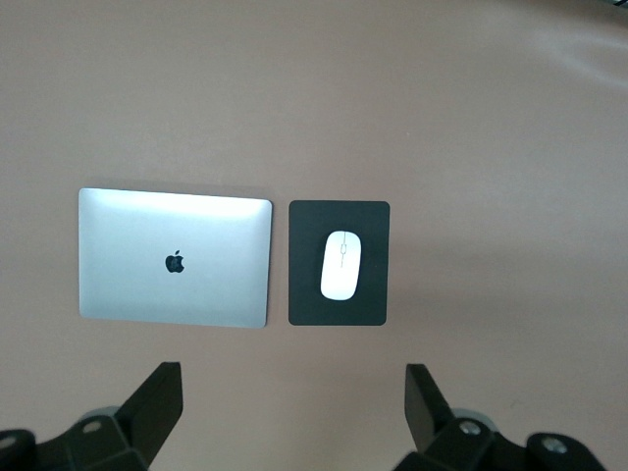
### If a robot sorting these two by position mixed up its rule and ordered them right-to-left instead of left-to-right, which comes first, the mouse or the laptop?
The mouse

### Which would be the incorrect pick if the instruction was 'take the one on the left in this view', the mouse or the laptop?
The mouse

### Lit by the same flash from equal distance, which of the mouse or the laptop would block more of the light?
The laptop

